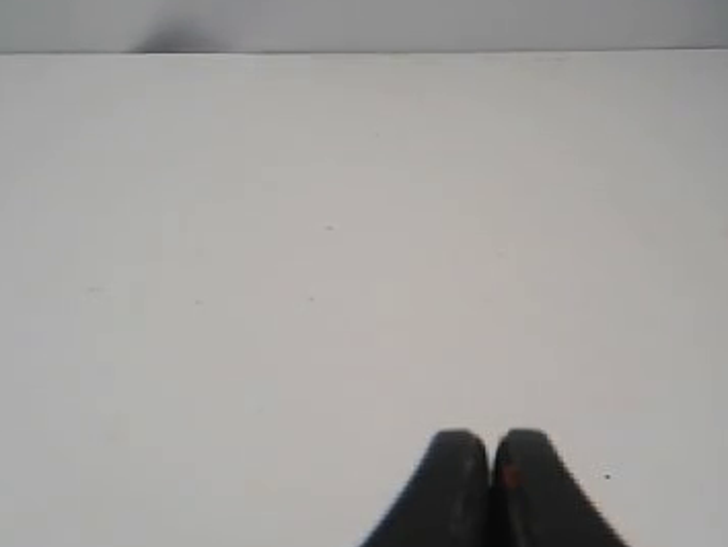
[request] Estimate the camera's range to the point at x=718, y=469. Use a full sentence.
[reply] From where the picture was taken, the point at x=718, y=469 is about 366 millimeters away.
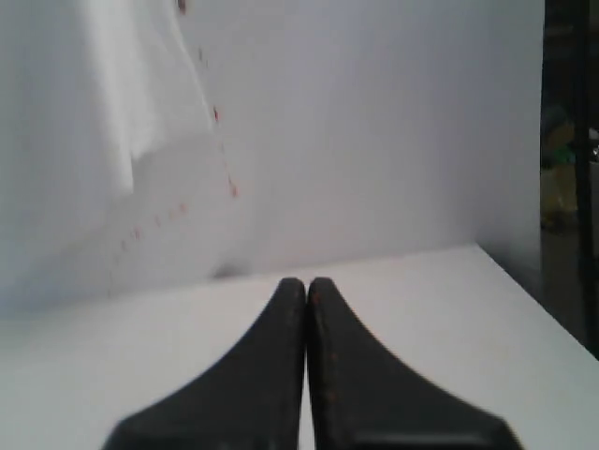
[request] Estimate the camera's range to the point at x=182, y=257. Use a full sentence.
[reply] From where the picture was taken, the point at x=182, y=257 is about 747 millimeters away.
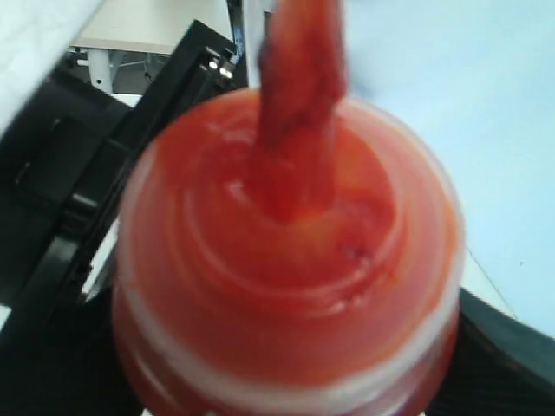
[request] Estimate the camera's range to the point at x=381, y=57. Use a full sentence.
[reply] From where the picture was taken, the point at x=381, y=57 is about 813 millimeters away.
